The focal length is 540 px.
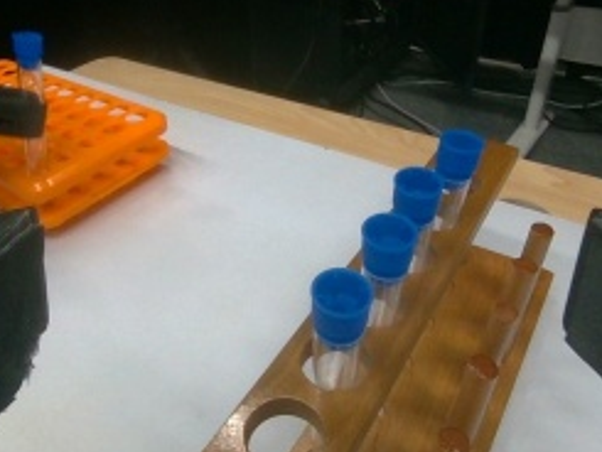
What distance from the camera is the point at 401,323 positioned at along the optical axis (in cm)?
18.9

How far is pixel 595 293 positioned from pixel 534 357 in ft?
0.703

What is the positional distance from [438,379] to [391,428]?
3.4 cm

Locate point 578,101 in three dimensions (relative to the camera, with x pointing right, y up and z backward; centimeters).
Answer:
(90.0, 40.8, -181.3)

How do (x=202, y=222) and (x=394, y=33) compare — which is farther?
(x=394, y=33)

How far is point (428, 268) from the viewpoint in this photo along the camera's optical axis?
0.688ft

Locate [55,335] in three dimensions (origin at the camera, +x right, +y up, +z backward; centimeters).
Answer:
(-13.8, -6.1, -29.0)

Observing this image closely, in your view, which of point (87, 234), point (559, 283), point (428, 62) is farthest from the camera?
point (428, 62)

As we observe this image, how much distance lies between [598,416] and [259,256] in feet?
0.630

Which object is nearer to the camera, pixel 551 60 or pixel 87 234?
pixel 87 234

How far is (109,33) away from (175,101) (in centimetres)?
107.2

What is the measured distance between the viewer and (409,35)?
2.080 metres

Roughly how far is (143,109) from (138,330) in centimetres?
18.8

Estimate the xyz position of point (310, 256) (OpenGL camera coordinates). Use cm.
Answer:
(0.5, -1.9, -34.1)

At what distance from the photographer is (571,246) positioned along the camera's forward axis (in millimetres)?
348

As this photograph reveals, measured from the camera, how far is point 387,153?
477 millimetres

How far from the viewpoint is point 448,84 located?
1.994m

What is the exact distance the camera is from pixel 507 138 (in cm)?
169.1

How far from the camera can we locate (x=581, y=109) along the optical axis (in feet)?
5.896

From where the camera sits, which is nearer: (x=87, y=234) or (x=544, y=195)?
(x=87, y=234)

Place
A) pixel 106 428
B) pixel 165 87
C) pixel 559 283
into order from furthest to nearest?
1. pixel 165 87
2. pixel 559 283
3. pixel 106 428

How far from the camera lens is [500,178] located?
25.7 cm

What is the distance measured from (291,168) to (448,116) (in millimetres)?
1509
